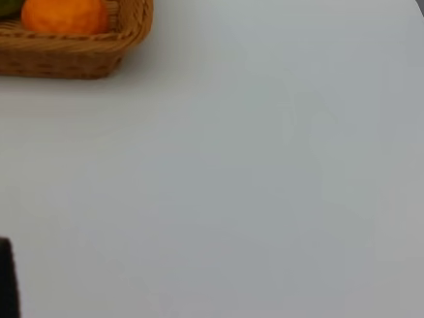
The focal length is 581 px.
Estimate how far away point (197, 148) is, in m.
0.502
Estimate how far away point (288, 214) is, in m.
0.463
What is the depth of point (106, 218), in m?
0.442
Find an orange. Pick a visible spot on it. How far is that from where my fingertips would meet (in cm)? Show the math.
Where the fingertips would meet: at (241, 261), depth ≈ 12.0 cm
Orange: at (64, 8), depth ≈ 51.0 cm
Ahead = object depth - fingertip depth = 51.0 - 12.0 = 39.0 cm
Right of the fingertips ≈ -13.9 cm
Down from the fingertips ≈ -12.1 cm
Distance = sqrt(ahead^2 + right^2 + down^2) = sqrt(39.0^2 + (-13.9)^2 + (-12.1)^2) = 43.1 cm
